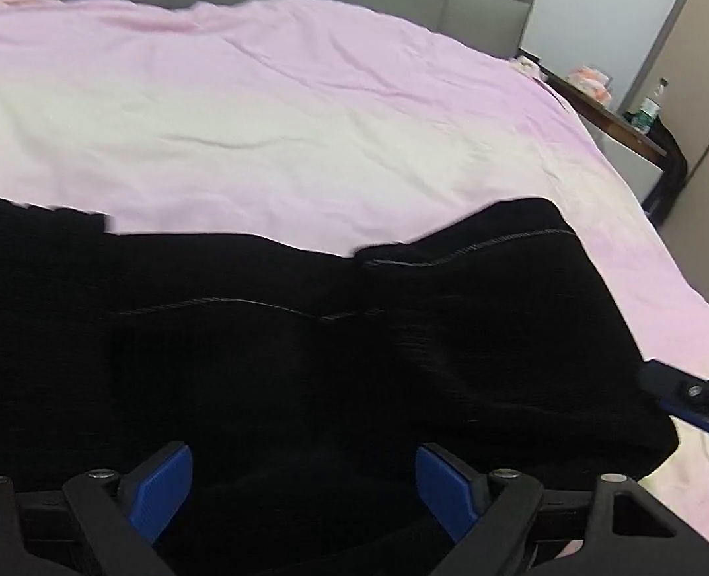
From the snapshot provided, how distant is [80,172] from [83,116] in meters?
0.100

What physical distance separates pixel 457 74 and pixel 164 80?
0.532m

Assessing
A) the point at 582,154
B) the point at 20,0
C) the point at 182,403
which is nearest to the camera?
the point at 182,403

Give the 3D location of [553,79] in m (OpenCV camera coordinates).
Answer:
(0.649, -0.677, 1.400)

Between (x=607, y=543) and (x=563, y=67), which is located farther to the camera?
(x=563, y=67)

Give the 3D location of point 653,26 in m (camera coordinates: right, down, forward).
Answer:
(1.122, -0.983, 1.386)

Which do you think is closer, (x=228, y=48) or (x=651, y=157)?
(x=228, y=48)

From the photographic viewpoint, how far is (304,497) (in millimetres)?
213

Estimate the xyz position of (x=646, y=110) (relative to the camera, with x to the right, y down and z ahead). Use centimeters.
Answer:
(95.2, -58.8, 132.0)

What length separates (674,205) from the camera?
138.5 centimetres

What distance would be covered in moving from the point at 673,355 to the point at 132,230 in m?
0.571

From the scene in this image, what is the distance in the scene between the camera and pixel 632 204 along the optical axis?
2.617 feet

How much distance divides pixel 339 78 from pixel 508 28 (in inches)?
30.73

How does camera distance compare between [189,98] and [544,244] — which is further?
[189,98]

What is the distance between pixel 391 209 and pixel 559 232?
17.9cm

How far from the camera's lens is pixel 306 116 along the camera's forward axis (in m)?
0.569

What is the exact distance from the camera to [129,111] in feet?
1.441

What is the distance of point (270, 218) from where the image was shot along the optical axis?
39.8 centimetres

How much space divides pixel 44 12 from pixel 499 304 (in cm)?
74.1

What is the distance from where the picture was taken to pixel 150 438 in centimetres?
20.6

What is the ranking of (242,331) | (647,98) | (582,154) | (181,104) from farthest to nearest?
(647,98) → (582,154) → (181,104) → (242,331)

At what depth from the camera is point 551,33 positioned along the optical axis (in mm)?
1340

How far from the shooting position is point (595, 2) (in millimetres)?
1291
